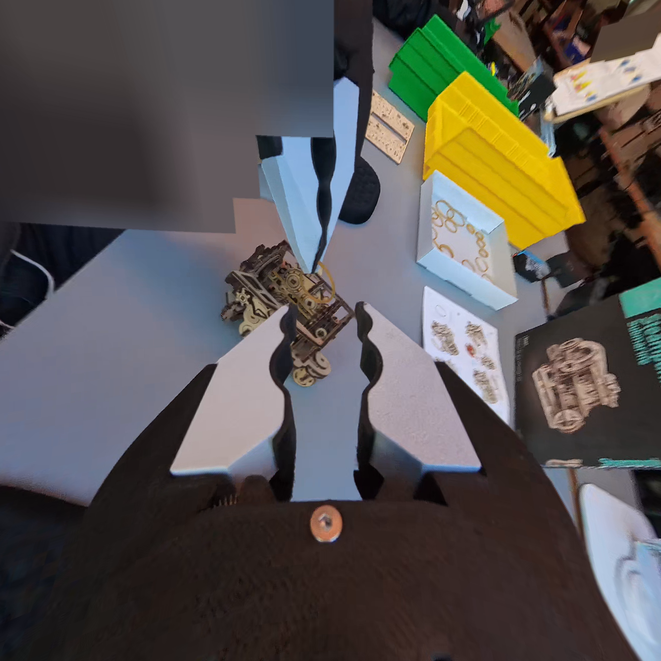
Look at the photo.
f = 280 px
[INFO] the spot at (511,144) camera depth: 58 cm
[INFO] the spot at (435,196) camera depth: 49 cm
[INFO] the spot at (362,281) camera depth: 33 cm
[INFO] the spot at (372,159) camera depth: 44 cm
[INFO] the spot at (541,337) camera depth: 39 cm
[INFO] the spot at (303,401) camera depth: 24 cm
